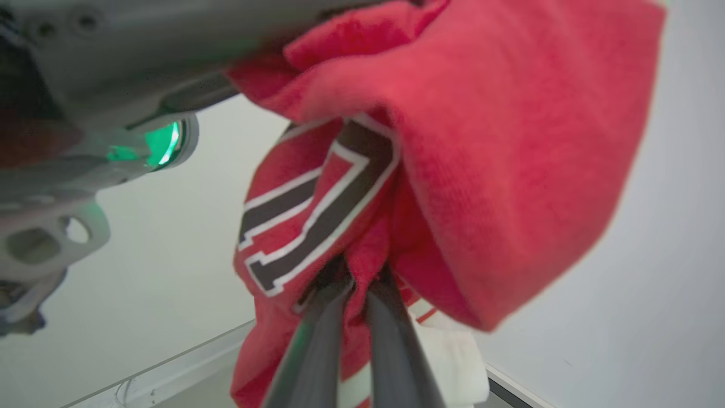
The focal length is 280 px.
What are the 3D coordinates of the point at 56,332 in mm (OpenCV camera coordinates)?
(-523, 185, 445)

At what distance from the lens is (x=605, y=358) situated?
1.264ft

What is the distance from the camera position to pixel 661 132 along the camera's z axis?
34.3cm

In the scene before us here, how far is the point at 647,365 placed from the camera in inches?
13.88

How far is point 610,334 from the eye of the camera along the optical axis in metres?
0.381

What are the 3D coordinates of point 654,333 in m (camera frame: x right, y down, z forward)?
(0.401, 0.149, 0.352)

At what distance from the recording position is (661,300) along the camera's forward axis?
0.346 m

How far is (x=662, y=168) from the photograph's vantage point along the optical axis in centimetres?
34.0

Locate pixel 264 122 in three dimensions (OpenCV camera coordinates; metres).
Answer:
(-0.186, -0.199, 0.533)

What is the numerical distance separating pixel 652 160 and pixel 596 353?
11.13 inches

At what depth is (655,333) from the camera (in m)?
0.352

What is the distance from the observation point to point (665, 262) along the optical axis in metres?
0.339

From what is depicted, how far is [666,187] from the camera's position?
341 mm

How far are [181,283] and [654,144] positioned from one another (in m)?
0.792
